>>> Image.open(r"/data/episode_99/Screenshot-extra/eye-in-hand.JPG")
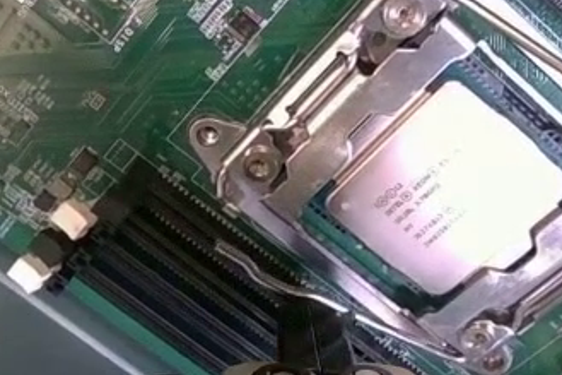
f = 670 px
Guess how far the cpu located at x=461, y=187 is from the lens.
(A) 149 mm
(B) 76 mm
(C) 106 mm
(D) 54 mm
(A) 149 mm
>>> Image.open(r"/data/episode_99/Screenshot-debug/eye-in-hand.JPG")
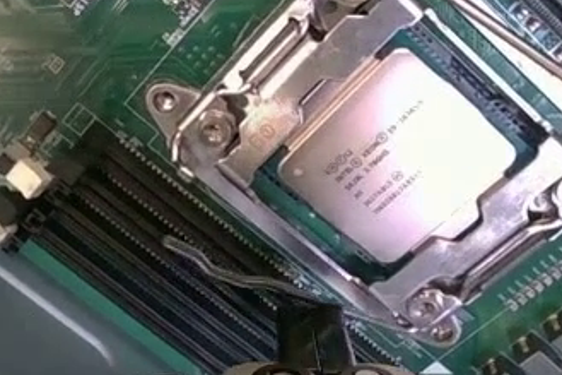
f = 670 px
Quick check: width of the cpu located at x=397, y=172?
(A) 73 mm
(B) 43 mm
(B) 43 mm
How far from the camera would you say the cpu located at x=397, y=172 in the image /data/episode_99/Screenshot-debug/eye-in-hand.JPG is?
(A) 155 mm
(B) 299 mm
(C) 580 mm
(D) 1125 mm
(A) 155 mm
